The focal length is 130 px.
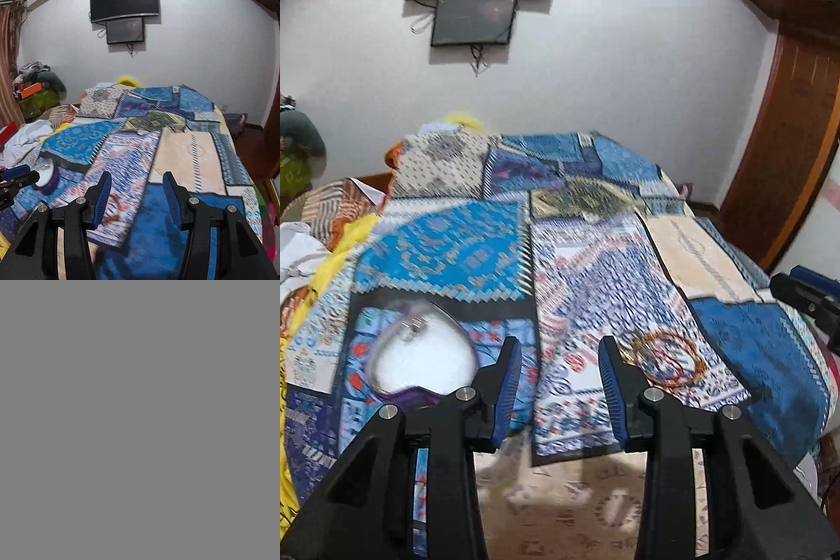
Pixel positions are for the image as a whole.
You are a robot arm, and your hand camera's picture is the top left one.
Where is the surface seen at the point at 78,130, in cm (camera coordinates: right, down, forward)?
(-22.1, -3.6, 44.5)

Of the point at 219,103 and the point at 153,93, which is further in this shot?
the point at 219,103

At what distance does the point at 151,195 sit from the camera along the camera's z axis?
21.3cm

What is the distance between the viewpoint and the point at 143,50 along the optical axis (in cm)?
120.2

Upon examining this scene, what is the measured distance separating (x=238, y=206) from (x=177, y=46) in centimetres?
148.2

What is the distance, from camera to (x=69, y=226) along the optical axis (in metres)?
0.05

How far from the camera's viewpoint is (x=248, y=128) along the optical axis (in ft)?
5.10

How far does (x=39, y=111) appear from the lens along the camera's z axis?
1247 mm

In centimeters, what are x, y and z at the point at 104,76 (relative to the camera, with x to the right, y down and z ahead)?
(-41.6, -76.6, 143.0)

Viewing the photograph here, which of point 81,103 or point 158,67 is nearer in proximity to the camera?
point 81,103

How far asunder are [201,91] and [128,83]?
876mm

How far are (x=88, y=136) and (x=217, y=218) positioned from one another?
429 mm

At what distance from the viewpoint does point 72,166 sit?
0.33 metres

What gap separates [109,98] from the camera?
0.68 metres

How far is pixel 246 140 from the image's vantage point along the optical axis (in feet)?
4.45

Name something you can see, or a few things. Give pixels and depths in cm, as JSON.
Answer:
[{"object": "patchwork bedspread", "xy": [183, 151], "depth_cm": 33.9}, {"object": "purple box", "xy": [48, 174], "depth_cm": 27.0}]

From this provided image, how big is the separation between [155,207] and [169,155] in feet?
0.49

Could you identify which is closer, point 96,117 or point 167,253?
point 167,253
